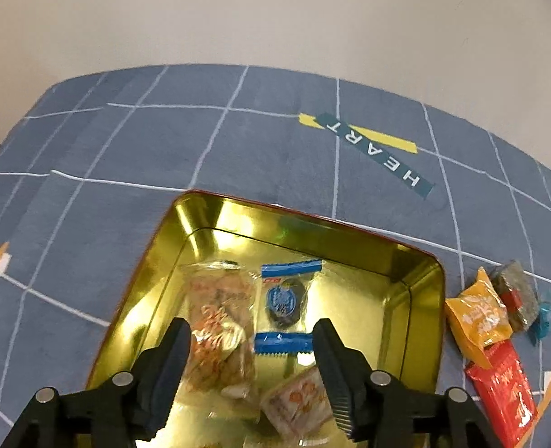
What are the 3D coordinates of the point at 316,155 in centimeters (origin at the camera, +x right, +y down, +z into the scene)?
(4.0, -6.6, 26.2)

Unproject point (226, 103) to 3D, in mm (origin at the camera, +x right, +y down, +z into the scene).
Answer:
(-55, -142, 303)

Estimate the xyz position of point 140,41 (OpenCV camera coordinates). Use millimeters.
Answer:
(-199, -292, 330)

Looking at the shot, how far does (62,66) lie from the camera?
356 millimetres

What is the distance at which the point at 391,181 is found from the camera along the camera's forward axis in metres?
0.252

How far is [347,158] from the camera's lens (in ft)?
0.862

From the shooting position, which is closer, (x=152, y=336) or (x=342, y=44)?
(x=152, y=336)

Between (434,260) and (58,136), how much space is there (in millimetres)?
435

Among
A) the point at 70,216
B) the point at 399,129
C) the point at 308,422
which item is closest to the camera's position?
the point at 308,422

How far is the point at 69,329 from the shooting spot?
15.9 cm

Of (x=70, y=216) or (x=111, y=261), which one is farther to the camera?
(x=70, y=216)

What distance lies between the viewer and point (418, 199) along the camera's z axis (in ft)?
0.795

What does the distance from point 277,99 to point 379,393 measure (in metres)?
0.314

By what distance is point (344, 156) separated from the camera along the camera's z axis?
0.866 ft

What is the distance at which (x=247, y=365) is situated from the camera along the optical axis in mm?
149

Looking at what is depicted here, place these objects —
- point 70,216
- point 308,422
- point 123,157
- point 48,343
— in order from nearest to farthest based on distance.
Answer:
point 308,422, point 48,343, point 70,216, point 123,157

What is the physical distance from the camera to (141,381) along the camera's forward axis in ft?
0.213

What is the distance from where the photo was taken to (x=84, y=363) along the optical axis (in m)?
0.148

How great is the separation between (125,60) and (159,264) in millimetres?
401

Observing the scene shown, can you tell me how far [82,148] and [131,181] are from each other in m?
0.106

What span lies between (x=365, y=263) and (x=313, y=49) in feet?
0.965

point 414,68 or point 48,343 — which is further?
point 414,68

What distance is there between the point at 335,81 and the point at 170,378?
0.384 metres
